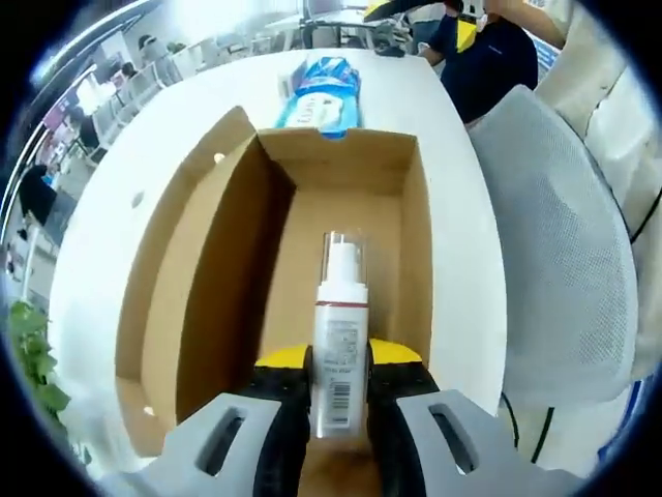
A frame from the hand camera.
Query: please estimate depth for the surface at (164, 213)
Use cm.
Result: The camera is 21.8cm from the surface at (164, 213).
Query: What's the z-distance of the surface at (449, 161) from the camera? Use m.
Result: The depth is 0.277m.
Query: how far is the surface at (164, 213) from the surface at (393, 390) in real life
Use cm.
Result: Straight line: 30.7cm.
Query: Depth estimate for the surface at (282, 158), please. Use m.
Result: Looks like 0.210m.
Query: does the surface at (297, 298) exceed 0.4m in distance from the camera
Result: No.
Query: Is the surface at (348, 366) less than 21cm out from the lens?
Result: Yes.
